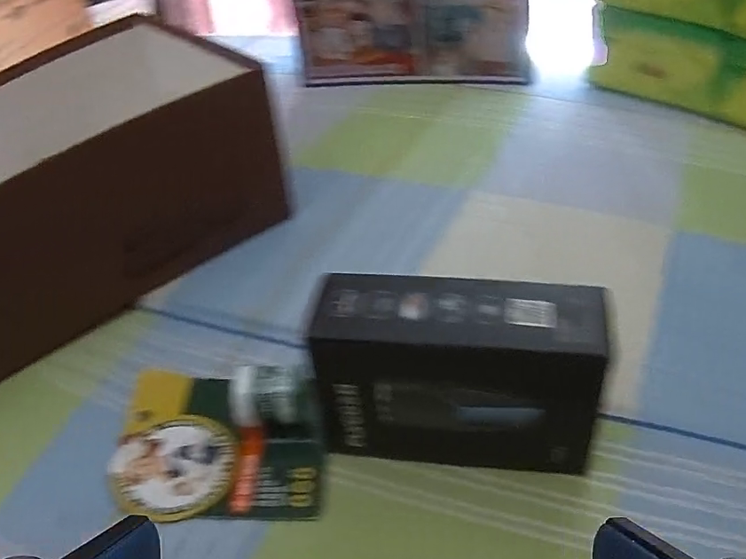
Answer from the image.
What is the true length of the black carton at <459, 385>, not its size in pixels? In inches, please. 4.8
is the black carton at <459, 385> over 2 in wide Yes.
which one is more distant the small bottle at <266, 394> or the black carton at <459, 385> small bottle
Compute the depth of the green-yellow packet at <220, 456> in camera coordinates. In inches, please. 12.8
